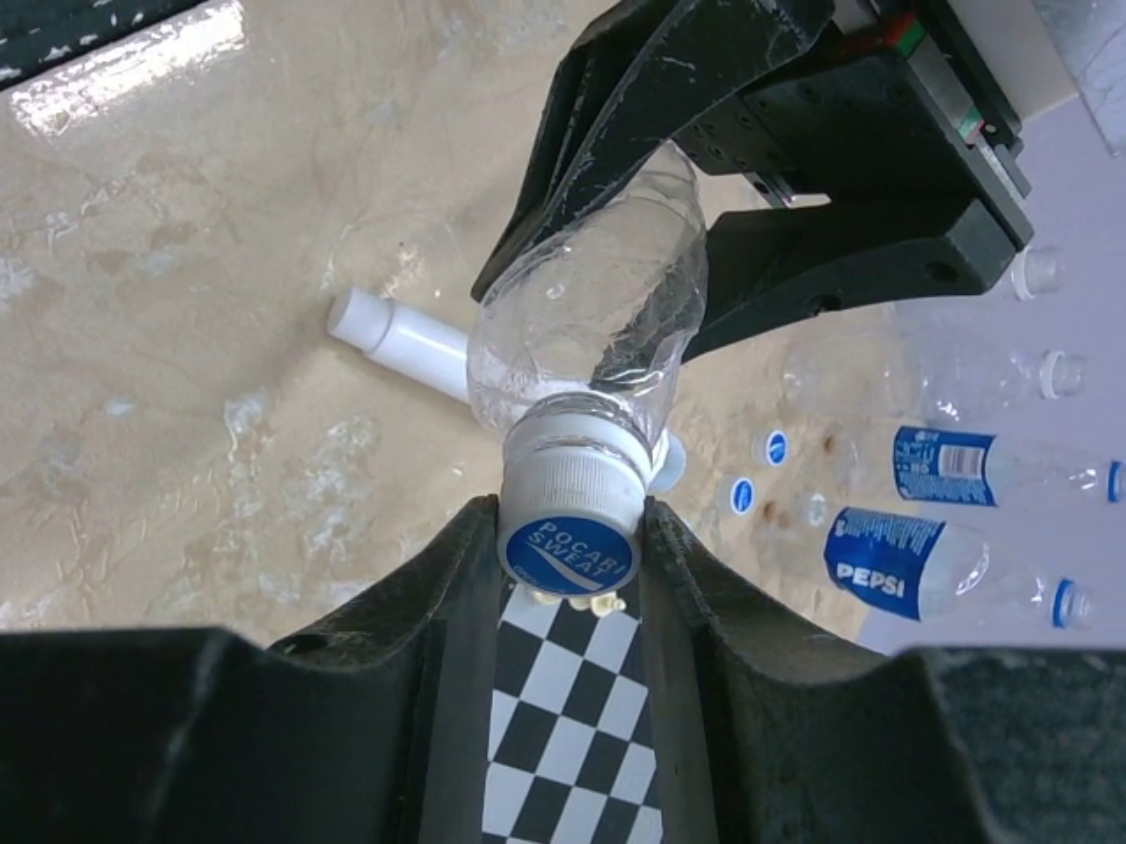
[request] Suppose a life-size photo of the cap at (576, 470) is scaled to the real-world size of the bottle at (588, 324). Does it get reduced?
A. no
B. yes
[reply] A.
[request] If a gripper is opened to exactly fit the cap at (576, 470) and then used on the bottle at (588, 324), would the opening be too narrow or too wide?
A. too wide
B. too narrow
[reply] B.
